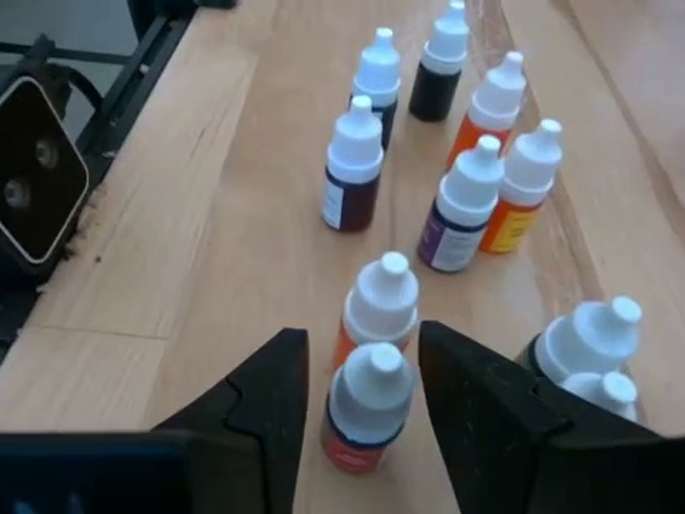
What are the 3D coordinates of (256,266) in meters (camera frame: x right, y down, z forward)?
(-0.029, 0.003, 0.155)

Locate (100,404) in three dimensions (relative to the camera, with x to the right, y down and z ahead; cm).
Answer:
(-6.6, 4.0, 12.2)

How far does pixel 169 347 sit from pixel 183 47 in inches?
6.84

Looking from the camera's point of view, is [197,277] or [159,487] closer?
[159,487]

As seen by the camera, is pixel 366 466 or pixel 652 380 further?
pixel 652 380

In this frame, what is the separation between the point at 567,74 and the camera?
250 mm

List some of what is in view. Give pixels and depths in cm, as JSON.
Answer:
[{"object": "red-filled bottle", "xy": [364, 407], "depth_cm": 9.5}]

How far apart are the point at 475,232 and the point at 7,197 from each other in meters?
0.14

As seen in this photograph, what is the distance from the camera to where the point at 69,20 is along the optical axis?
5.842 ft

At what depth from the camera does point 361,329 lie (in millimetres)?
109

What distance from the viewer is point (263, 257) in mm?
158

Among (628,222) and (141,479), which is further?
(628,222)

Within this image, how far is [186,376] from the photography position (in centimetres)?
13.0

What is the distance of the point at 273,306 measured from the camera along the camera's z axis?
0.15 meters

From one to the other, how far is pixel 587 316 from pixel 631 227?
10.0cm

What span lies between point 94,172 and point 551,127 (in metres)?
0.16

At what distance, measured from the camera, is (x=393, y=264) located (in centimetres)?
10.2

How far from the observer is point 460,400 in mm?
83
